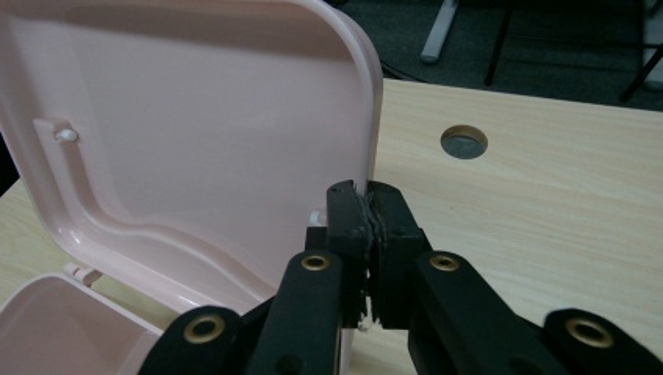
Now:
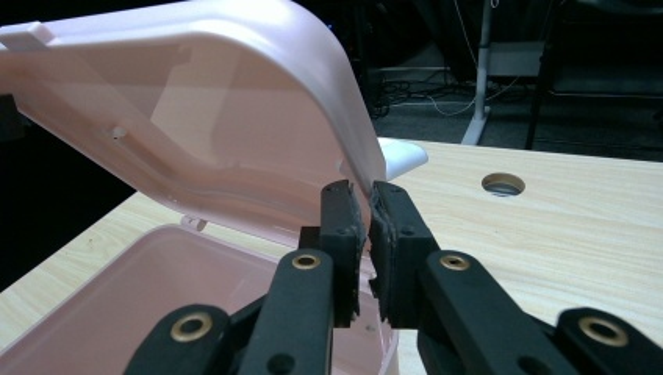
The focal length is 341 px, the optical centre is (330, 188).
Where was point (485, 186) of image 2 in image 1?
[444, 142]
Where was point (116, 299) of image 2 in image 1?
out of view
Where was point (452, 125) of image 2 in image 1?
[419, 14]
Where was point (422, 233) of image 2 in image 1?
on the gripper
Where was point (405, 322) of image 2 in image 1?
on the gripper
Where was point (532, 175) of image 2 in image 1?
[495, 129]
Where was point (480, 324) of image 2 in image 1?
on the gripper
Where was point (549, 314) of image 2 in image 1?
hidden
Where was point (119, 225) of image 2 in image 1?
[25, 206]
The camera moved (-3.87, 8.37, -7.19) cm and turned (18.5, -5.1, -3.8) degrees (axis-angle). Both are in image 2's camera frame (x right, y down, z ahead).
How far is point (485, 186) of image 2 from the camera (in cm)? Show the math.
Same point in image 1: (444, 142)
Lens distortion: small
Corrected for the turn = (444, 142) rotated by (-18.5, 5.1, 3.8) degrees = (480, 263)
Shift in y = 263 − 186 = 77 px
Pixels from centre = 263 − 188 = 75 px
Depth = (focal length × move down − pixels from centre × move ahead) ÷ shift = (341 × 8.37 − 75 × (-7.19)) ÷ 77 = (2854.17 − (-539.25)) ÷ 77 = 3393.42 ÷ 77 = 44.1 cm
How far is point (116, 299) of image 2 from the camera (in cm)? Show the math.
Same point in image 1: out of view, so can't triangulate
Depth ≈ 25.5 cm
